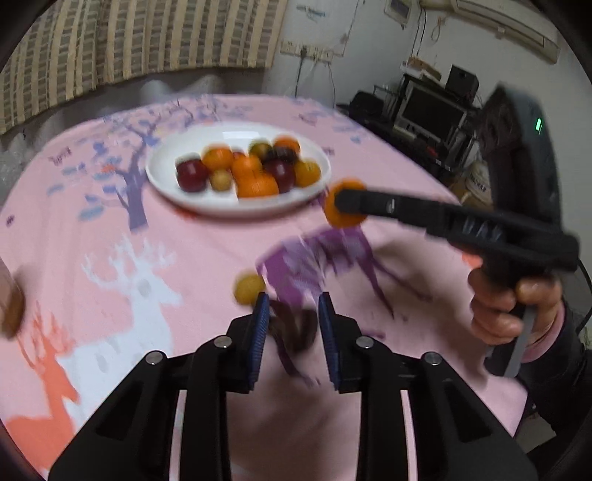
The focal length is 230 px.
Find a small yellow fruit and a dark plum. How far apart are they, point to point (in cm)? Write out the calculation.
Small yellow fruit: at (249, 289), depth ≈ 17.0 cm
Dark plum: at (294, 329), depth ≈ 17.2 cm
Difference in the image plane ≈ 4.8 cm
Depth difference = 17.2 - 17.0 = 0.2 cm
Total distance = √(difference in the image plane² + depth difference²) = √(4.8² + 0.2²) = 4.8 cm
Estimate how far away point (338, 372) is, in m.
0.07
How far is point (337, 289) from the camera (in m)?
0.21
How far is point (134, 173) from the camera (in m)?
0.26
